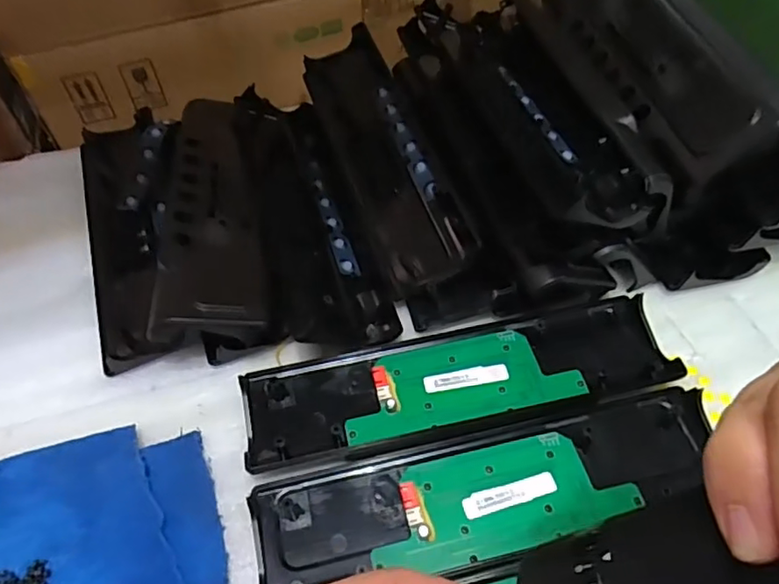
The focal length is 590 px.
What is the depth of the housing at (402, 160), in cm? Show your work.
Edges: (323, 56), (445, 280)
Actual size: about 18.7 cm
Size in the image = sqrt((445 - 323)^2 + (280 - 56)^2) = 255 px
Distance = focal length * actual size / size in the image = 590 * 18.7 / 255 = 43.3 cm
